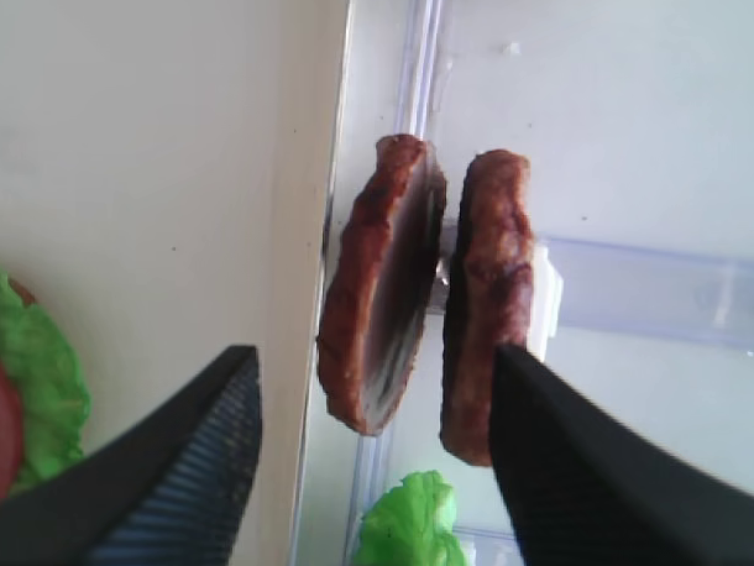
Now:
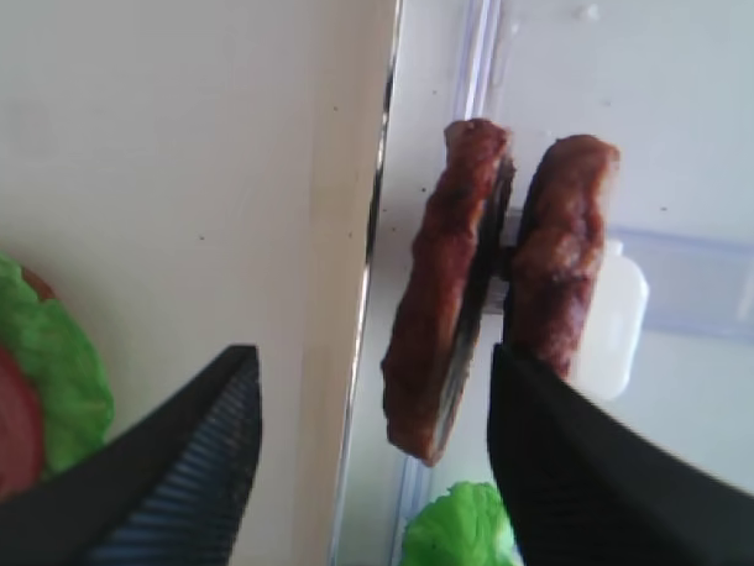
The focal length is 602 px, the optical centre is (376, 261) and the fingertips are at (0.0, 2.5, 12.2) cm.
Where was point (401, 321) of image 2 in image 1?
[330, 298]
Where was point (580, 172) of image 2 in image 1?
[500, 179]
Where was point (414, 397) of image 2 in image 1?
[341, 363]
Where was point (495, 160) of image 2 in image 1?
[411, 165]
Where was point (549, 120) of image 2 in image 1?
[479, 138]
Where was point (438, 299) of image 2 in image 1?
[359, 279]
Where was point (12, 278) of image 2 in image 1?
[0, 284]
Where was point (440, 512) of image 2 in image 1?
[394, 501]
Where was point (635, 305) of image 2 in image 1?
[554, 298]
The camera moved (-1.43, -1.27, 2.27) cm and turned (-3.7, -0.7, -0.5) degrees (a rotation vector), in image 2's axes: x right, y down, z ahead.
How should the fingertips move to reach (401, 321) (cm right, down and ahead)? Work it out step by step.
Same point in image 1: (330, 298)
Lens distortion: small
Without the rotation = (330, 298) rotated by (3.7, 0.7, 0.5) degrees = (337, 259)
Parallax in x = 337 - 401 = -64 px
Pixels from centre = 337 - 376 = -39 px
Depth = (focal length · move right - pixels from centre · move ahead) / parallax = (602 · (-1.43) - (-39) · 2.27) / (-64) = (-860.86 - (-88.53)) / (-64) = -772.33 / (-64) = 12.1 cm
Right of the camera = (x - centre x) · depth / focal length = (401 - 376) · 12.1 / 602 = 0.5 cm
Down from the camera = (y - centre y) · depth / focal length = (321 - 261) · 12.1 / 602 = 1.2 cm
Offset = (right, down, depth) - fingertips = (0.5, 1.2, 12.1) - (0.0, 2.5, 12.2) = (0.5, -1.3, -0.1) cm
Between the fingers? maybe
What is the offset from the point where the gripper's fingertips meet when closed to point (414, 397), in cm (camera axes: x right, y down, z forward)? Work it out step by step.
Same point in image 1: (341, 363)
Lens distortion: small
Without the rotation = (341, 363) rotated by (3.7, 0.7, 0.5) degrees = (348, 323)
Parallax in y = 323 - 397 = -74 px
Pixels from centre = 323 - 261 = 62 px
Depth = (focal length · move down - pixels from centre · move ahead) / parallax = (602 · (-1.27) - 62 · 2.27) / (-74) = (-764.54 - 140.74) / (-74) = -905.28 / (-74) = 12.2 cm
Right of the camera = (x - centre x) · depth / focal length = (414 - 376) · 12.2 / 602 = 0.8 cm
Down from the camera = (y - centre y) · depth / focal length = (397 - 261) · 12.2 / 602 = 2.8 cm
Offset = (right, down, depth) - fingertips = (0.8, 2.8, 12.2) - (0.0, 2.5, 12.2) = (0.8, 0.3, 0.0) cm
Between the fingers? yes
